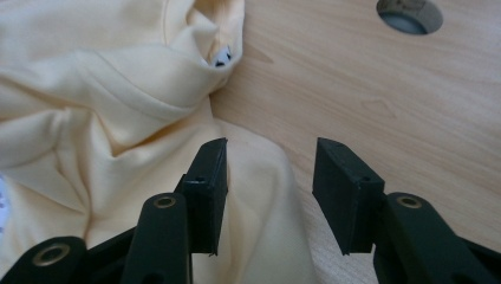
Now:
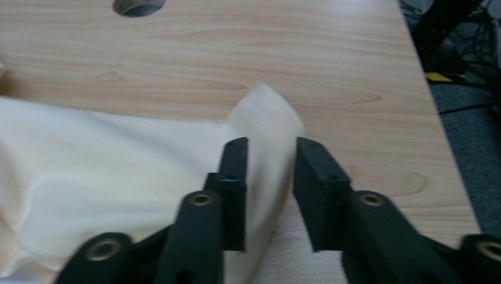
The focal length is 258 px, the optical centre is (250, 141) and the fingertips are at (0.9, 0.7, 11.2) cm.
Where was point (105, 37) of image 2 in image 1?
[370, 49]
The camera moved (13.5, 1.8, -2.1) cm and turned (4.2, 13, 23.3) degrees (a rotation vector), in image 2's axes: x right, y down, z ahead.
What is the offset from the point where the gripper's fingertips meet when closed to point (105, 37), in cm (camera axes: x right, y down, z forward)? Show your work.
Match in image 1: (370, 49)
Lens distortion: small
Corrected for the turn = (370, 49) rotated by (-4.2, -13, -23.3) degrees = (266, 49)
Parallax in x = 266 − 105 = 161 px
Pixels from centre = 266 − 250 = 16 px
Depth = (focal length × move right − pixels from centre × move ahead) ÷ parallax = (258 × 13.5 − 16 × (-2.1)) ÷ 161 = (3483 − (-33.6)) ÷ 161 = 3516.6 ÷ 161 = 21.8 cm
Right of the camera = (x − centre x) × depth ÷ focal length = (105 − 250) × 21.8 ÷ 258 = -12.3 cm
Down from the camera = (y − centre y) × depth ÷ focal length = (37 − 141) × 21.8 ÷ 258 = -8.8 cm
Offset = (right, down, depth) − fingertips = (-12.3, -8.8, 21.8) − (0.9, 0.7, 11.2) = (-13.2, -9.5, 10.6) cm
Would the fingertips close on that exact spot? no
